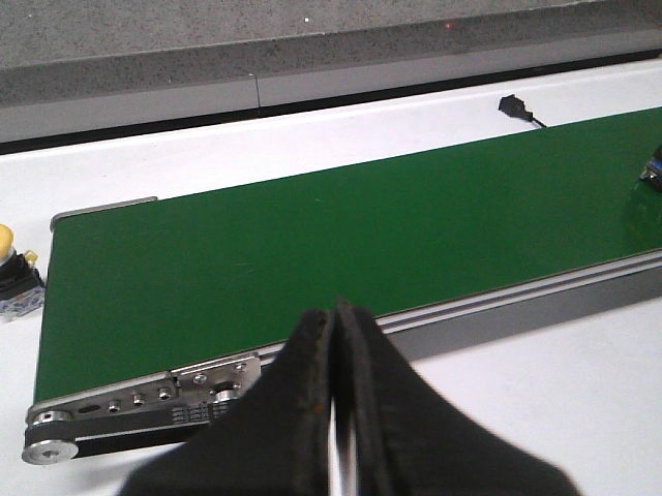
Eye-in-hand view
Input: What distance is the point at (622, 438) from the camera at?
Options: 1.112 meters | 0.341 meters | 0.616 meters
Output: 0.341 meters
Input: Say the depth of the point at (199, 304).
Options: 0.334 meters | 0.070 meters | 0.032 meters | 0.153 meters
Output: 0.334 meters
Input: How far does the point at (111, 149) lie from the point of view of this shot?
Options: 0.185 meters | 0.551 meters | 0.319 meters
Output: 0.551 meters
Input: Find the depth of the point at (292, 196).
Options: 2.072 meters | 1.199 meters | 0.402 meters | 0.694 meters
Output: 0.402 meters
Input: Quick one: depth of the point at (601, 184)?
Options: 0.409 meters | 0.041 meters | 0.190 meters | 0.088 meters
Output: 0.409 meters
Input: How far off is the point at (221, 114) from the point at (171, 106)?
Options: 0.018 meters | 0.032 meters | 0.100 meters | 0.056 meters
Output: 0.056 meters
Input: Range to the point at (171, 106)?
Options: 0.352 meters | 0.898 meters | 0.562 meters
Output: 0.562 meters
